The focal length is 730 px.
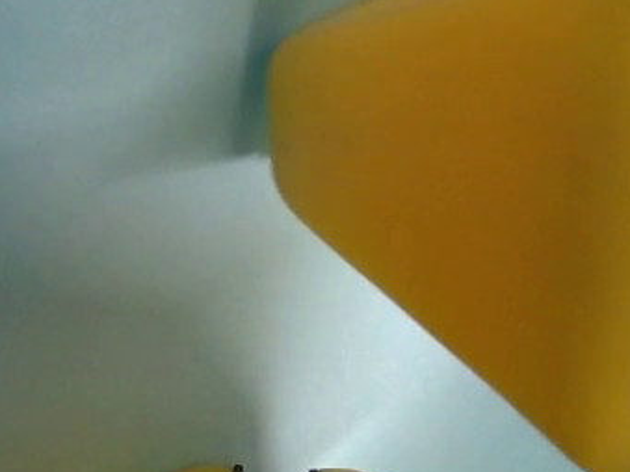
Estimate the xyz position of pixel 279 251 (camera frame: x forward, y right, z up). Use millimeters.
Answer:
(89, -4, -2)

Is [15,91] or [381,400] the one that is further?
[381,400]

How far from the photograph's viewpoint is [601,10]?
0.04 meters

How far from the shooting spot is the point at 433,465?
120 mm

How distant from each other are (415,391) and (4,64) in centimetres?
7.7

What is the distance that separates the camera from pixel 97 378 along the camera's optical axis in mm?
76

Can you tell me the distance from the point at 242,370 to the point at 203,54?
38 mm

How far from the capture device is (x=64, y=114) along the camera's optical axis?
6.8 centimetres

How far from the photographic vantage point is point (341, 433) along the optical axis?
0.344ft

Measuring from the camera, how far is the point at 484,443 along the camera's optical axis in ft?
0.42

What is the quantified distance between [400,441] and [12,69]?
0.08 metres

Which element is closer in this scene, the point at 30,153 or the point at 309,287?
the point at 30,153

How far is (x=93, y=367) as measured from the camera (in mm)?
76

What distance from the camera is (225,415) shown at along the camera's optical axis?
3.53 inches

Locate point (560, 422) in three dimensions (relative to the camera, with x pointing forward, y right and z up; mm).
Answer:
(48, 16, -12)

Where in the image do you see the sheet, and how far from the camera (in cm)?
[60, 157], 6.8 cm

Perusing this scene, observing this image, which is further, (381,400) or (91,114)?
(381,400)

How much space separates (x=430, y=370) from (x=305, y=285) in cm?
3.2
